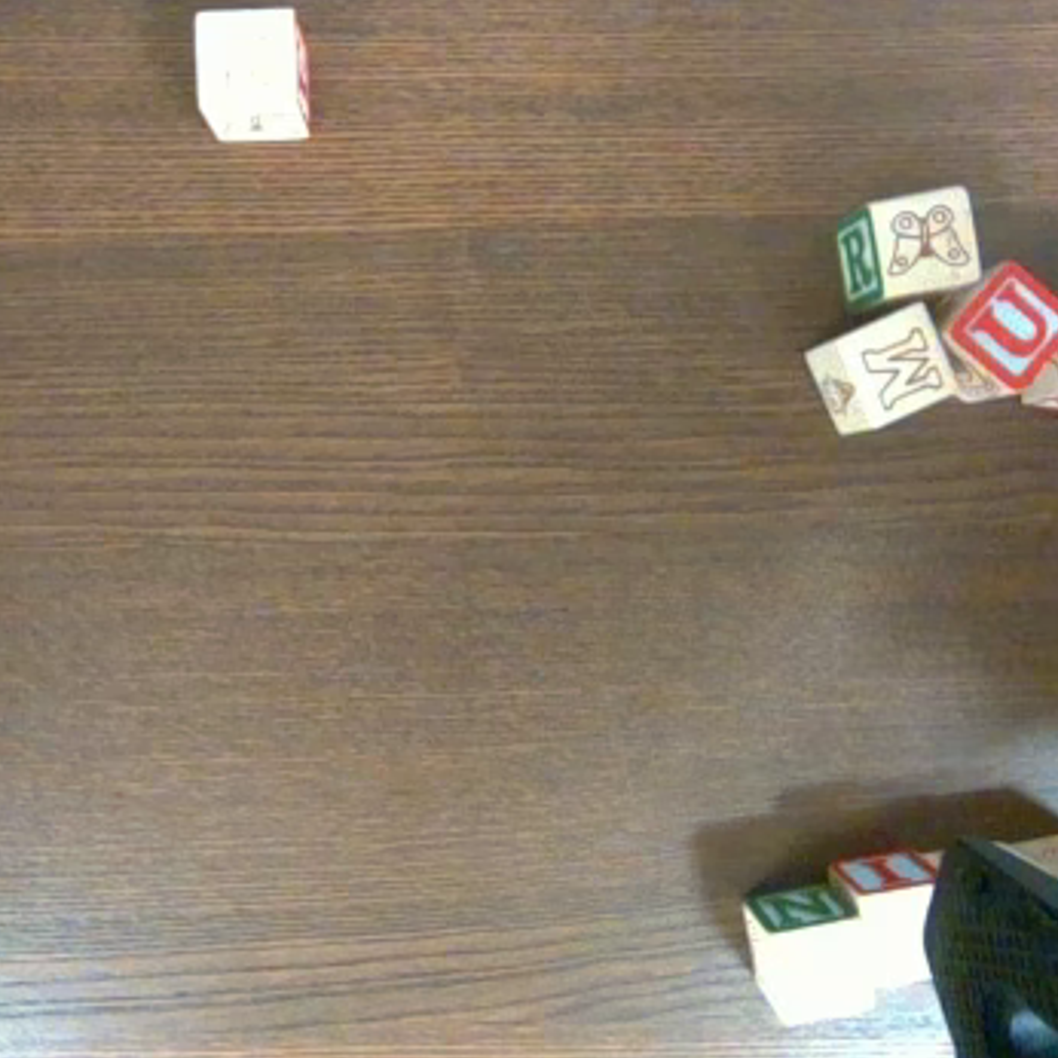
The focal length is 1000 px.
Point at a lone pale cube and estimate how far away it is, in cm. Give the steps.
Pixel: (252, 71)
Edge pixels: (197, 76), (307, 76)
Apparent size = 307 - 197 = 110 px
True size ≈ 3.4 cm
Depth = focal length × true size / apparent size = 1000 × 3.4 / 110 = 30.9 cm
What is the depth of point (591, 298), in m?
0.334
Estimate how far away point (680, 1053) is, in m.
0.344
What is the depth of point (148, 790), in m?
0.341
